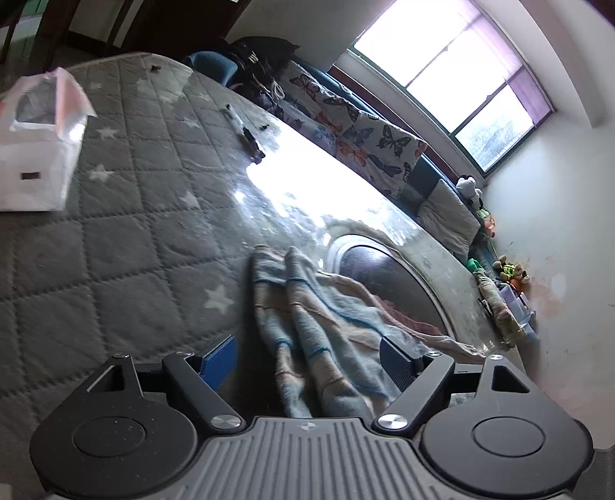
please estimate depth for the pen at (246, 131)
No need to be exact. ~38 cm
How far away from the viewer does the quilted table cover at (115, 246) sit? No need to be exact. ~16 cm
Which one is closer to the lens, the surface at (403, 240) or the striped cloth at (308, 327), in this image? The striped cloth at (308, 327)
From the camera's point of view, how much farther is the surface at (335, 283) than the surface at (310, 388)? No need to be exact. ~10 cm
